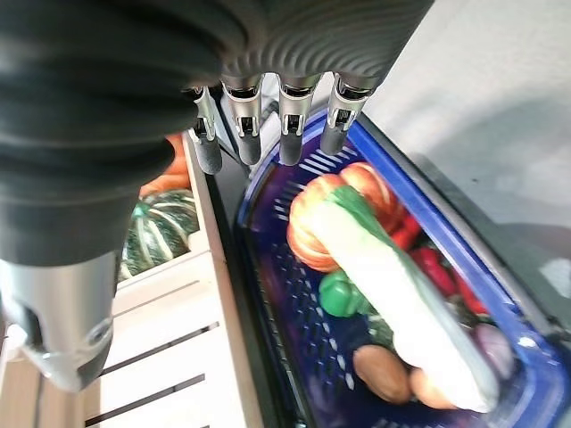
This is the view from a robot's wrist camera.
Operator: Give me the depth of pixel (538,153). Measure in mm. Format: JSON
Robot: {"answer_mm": 532}
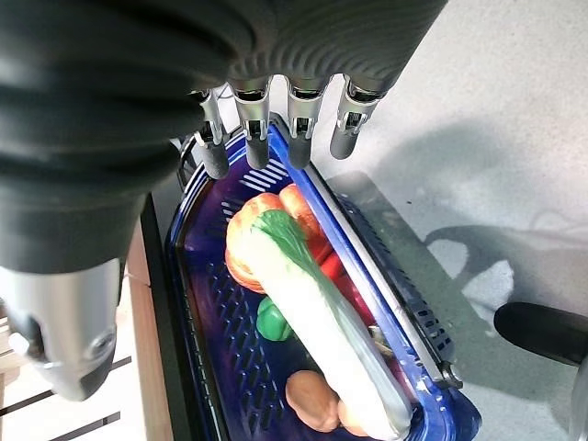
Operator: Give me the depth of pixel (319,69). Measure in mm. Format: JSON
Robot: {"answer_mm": 85}
